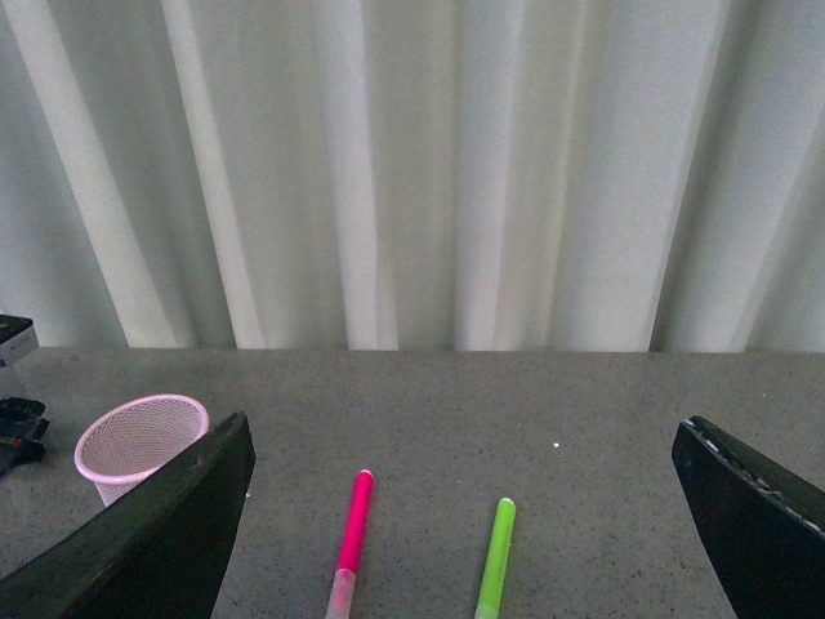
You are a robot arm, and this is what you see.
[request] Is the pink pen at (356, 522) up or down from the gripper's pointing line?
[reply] In the gripper frame, pointing straight at the pink pen at (356, 522) requires the gripper to move down.
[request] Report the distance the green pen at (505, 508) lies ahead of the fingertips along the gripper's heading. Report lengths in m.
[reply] Approximately 0.209 m.
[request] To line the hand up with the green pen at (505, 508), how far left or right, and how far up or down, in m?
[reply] Translate 0.068 m to the right and 0.277 m down.
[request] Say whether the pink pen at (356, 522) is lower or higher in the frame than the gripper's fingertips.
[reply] The pink pen at (356, 522) is lower in the frame.
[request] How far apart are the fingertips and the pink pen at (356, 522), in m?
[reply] 0.344 m away.
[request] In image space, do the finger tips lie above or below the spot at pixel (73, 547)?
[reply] The finger tips appear above the spot at pixel (73, 547) in the image.
